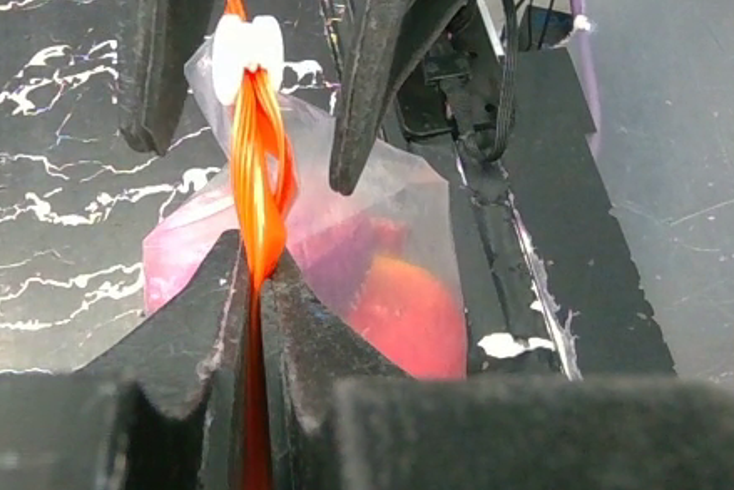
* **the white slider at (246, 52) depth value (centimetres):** 12.7
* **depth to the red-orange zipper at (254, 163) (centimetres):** 12.3
